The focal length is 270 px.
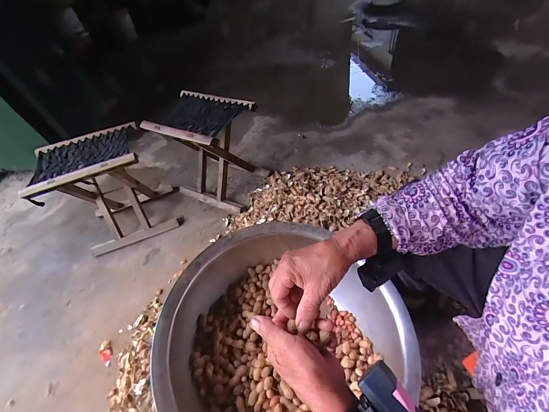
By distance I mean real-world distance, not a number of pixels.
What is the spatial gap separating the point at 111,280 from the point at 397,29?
1.47 metres

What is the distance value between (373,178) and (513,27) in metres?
0.87

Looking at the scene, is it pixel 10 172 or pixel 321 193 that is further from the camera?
pixel 10 172

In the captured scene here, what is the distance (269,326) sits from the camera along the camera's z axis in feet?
0.99

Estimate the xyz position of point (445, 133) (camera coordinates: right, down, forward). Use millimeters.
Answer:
(627, -265, 984)

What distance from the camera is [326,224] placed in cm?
77.5

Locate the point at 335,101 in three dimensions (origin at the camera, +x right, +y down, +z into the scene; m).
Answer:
(0.347, -0.594, 1.525)

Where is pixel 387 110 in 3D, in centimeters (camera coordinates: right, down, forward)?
(45.5, -38.4, 108.1)

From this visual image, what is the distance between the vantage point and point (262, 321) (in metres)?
0.31

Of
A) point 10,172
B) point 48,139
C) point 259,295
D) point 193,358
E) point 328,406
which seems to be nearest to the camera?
point 328,406

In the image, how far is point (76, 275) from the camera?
2.935 ft

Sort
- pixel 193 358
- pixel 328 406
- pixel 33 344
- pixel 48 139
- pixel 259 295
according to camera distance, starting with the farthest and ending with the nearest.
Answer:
1. pixel 48 139
2. pixel 33 344
3. pixel 259 295
4. pixel 193 358
5. pixel 328 406

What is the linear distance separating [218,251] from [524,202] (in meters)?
0.50

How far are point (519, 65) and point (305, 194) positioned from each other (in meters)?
1.04

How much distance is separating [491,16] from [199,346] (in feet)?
4.98

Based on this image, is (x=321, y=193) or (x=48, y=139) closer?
(x=321, y=193)

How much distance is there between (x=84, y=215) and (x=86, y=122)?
58.0 cm

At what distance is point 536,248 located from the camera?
0.27 m

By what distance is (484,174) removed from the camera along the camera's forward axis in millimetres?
297

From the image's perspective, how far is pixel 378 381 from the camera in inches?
10.09

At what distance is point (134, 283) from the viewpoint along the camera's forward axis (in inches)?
33.71

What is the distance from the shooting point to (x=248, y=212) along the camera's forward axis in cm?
95.3

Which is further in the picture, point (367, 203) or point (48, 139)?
point (48, 139)
